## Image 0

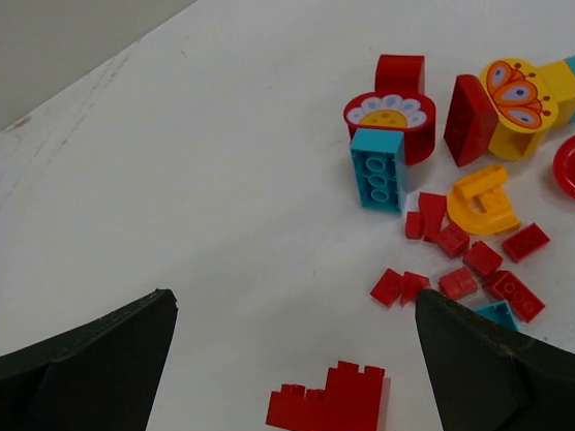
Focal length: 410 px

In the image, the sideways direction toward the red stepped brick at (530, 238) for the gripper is right.
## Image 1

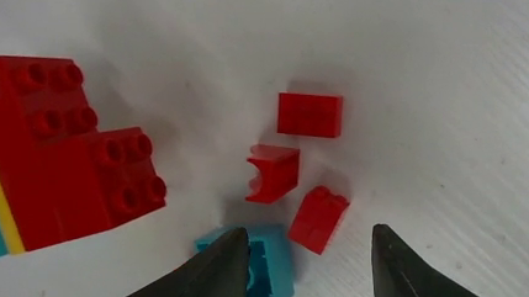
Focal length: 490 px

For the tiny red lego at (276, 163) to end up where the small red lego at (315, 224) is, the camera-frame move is 0.5 inches right, 0.9 inches down and 0.5 inches forward.
